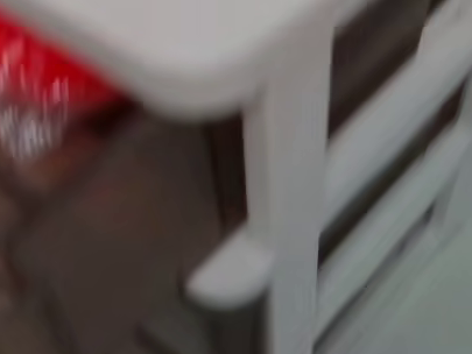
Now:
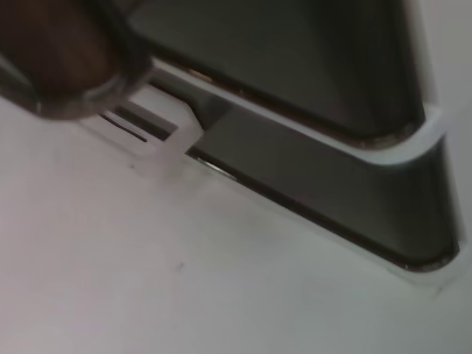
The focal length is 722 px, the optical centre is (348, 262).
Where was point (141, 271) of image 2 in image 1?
out of view
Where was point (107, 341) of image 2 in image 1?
out of view
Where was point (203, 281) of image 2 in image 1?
out of view
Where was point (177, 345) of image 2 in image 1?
out of view
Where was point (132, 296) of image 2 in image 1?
out of view
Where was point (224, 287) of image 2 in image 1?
out of view
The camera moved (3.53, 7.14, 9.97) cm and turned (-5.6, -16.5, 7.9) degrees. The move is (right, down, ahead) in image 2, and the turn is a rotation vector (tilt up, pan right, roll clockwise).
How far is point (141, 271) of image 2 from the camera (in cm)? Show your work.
In image 1: out of view, so can't triangulate
Estimated depth ≈ 35.1 cm
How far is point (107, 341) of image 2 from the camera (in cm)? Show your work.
In image 1: out of view, so can't triangulate
Estimated depth ≈ 34.1 cm
